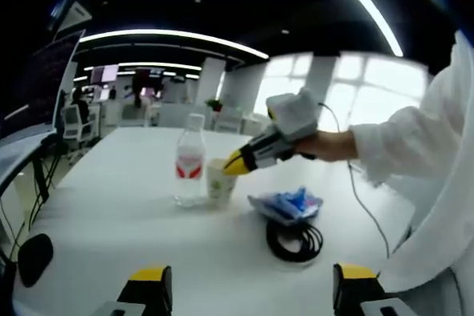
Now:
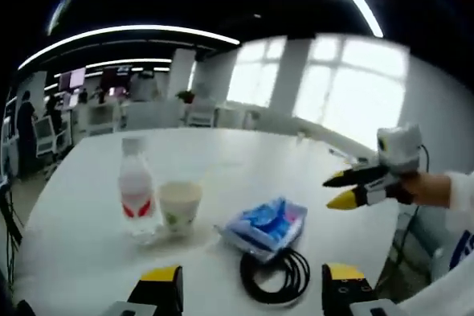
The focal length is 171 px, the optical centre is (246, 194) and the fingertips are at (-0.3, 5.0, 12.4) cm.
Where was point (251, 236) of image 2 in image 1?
[277, 206]
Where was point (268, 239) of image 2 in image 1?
[291, 208]
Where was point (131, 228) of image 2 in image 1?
[174, 192]
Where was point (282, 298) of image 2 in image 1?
[299, 259]
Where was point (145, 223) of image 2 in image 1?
[191, 186]
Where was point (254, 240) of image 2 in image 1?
[279, 209]
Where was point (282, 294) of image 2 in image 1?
[299, 255]
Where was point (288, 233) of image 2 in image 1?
[306, 211]
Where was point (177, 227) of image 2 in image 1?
[219, 193]
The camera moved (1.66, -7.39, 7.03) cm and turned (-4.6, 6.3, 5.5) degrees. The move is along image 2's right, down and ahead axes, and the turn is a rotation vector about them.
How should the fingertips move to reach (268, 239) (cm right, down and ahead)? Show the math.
Same point in image 1: (291, 208)
Lens distortion: small
With the camera's turn undone = (291, 208) rotated by (4.6, -6.3, -5.5) degrees = (272, 191)
Parallax in y = 191 - 239 = -48 px
Pixels from centre = 191 - 194 = -3 px
Depth = (focal length * move down - pixels from centre * move ahead) / parallax = (171 * (-7.39) - (-3) * 7.03) / (-48) = (-1263.69 - (-21.09)) / (-48) = -1242.6 / (-48) = 25.9 cm
Right of the camera: about 3.4 cm
Down from the camera: about 7.0 cm
Offset = (right, down, depth) - fingertips = (3.4, 7.0, 25.9) - (-0.3, 5.0, 12.4) = (3.7, 2.0, 13.5) cm
Is that point where the fingertips would close? no
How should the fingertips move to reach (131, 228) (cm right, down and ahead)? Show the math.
Same point in image 1: (174, 192)
Lens distortion: too large to triangulate
Estimated depth: about 22.3 cm
Right of the camera: about -18.4 cm
Down from the camera: about 5.4 cm
Offset = (right, down, depth) - fingertips = (-18.4, 5.4, 22.3) - (-0.3, 5.0, 12.4) = (-18.1, 0.4, 9.9) cm
Is that point where the fingertips would close? no
